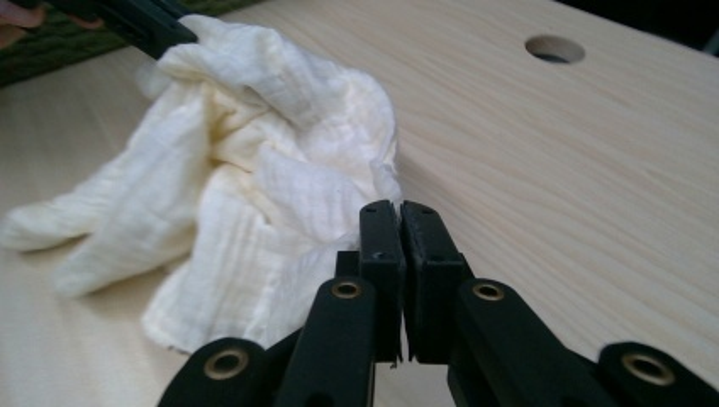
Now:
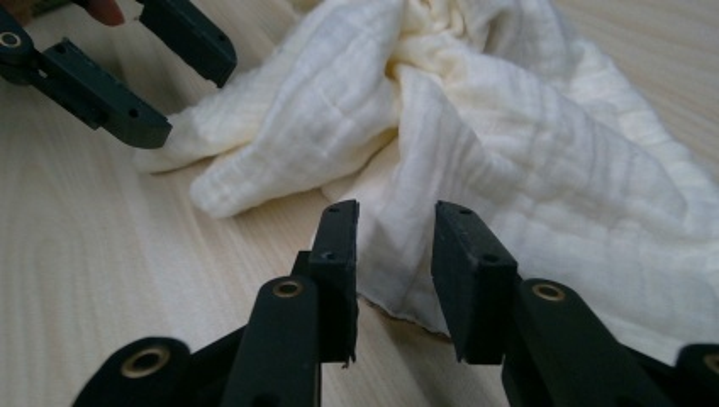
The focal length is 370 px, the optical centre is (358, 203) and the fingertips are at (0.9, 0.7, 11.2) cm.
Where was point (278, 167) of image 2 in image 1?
[111, 259]
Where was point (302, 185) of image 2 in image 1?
[137, 270]
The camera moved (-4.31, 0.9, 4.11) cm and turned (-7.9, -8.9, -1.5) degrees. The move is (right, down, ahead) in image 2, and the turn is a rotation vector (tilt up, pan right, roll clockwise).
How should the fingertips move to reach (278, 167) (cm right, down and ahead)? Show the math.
In image 1: (111, 259)
Lens distortion: small
Without the rotation = (111, 259) rotated by (7.9, 8.9, 1.5) degrees = (188, 200)
Shift in x = 188 − 278 = -90 px
Pixels from centre = 188 − 358 = -170 px
Depth = (focal length × move right − pixels from centre × move ahead) / shift = (370 × (-4.31) − (-170) × 4.11) / (-90) = (-1594.7 − (-698.7)) / (-90) = -896 / (-90) = 10.0 cm
Right of the camera = (x − centre x) × depth / focal length = (278 − 358) × 10.0 / 370 = -2.2 cm
Down from the camera = (y − centre y) × depth / focal length = (167 − 203) × 10.0 / 370 = -1.0 cm
Offset = (right, down, depth) − fingertips = (-2.2, -1.0, 10.0) − (0.9, 0.7, 11.2) = (-3.1, -1.7, -1.2) cm
Between the fingers? no
